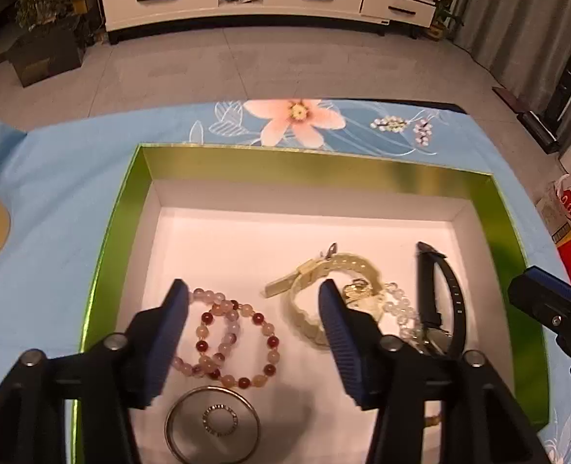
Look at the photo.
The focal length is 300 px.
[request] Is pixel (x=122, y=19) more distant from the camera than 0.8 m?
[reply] Yes
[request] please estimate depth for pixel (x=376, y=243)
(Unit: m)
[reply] Around 0.242 m
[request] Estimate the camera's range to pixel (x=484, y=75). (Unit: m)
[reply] Around 1.677 m
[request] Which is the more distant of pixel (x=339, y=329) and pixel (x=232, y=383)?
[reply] Pixel (x=232, y=383)
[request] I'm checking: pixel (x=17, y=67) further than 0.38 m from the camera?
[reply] Yes
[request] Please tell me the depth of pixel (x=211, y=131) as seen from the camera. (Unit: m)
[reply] Around 0.283 m
